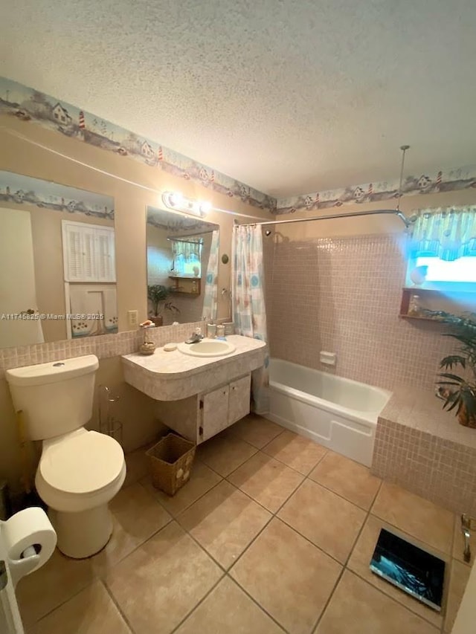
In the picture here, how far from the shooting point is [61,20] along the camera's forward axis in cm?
98

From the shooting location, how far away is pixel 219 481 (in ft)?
5.87

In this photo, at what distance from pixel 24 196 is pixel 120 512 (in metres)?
1.86

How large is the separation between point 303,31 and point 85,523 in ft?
7.69

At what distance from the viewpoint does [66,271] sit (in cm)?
153

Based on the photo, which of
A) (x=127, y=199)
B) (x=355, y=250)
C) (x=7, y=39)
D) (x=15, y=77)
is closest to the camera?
(x=7, y=39)

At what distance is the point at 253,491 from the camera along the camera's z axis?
5.64 feet

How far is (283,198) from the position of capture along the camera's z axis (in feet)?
9.84

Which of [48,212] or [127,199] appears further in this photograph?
[127,199]

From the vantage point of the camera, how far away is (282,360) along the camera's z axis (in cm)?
315

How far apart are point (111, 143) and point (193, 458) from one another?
2.23 metres

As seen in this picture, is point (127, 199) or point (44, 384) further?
point (127, 199)

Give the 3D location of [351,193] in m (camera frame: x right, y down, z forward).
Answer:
(1.12, -1.22, 2.54)

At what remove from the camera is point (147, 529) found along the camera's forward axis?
1.44 m

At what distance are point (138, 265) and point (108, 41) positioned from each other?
1.13m

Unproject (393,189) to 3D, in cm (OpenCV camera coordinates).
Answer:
(139, -114, 230)

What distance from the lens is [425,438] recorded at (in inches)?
65.8

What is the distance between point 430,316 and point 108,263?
2.47 metres

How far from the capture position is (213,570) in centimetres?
125

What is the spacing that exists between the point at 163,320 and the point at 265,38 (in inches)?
66.9

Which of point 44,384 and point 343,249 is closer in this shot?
point 44,384

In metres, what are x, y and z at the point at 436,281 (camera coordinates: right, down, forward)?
(1.65, -0.30, 2.13)

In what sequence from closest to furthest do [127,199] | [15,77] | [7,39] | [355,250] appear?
[7,39] < [15,77] < [127,199] < [355,250]
